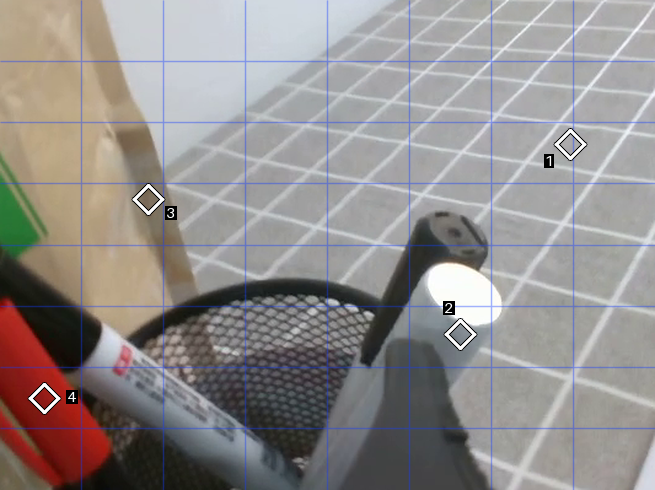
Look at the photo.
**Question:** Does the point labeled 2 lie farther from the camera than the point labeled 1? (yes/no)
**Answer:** No.

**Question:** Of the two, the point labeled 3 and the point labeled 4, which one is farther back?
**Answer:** The point labeled 3 is the more distant one.

